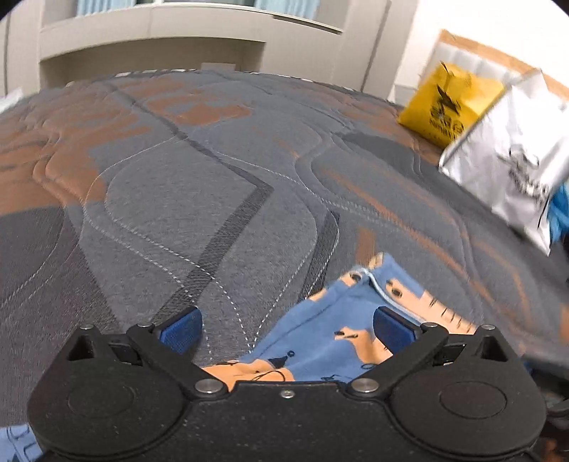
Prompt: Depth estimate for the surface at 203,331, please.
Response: 6.1 inches

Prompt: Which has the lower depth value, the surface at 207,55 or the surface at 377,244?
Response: the surface at 377,244

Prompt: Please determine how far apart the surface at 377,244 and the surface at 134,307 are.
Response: 8.8 inches

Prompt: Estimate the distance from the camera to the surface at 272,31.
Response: 44.4 inches

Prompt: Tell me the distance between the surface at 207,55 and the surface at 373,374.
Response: 77.9 inches

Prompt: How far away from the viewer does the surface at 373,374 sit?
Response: 2.6 inches

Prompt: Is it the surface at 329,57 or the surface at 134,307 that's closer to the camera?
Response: the surface at 134,307

